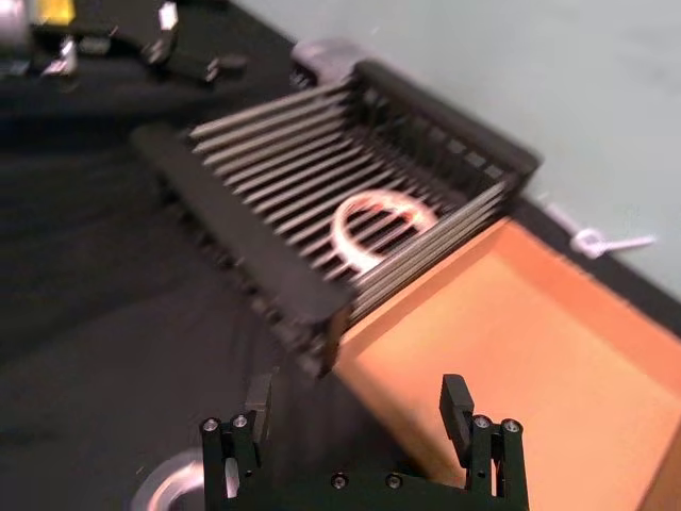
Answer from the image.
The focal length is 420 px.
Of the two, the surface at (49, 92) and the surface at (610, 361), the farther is the surface at (49, 92).
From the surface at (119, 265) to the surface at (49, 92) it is 30 centimeters.
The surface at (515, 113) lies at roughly 44 centimeters from the camera.
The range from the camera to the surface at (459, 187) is 41 centimeters.
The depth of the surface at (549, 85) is 40 centimeters.
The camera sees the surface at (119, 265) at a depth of 33 centimeters.
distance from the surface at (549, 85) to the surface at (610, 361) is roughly 26 centimeters
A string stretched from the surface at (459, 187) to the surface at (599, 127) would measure 13 centimeters.
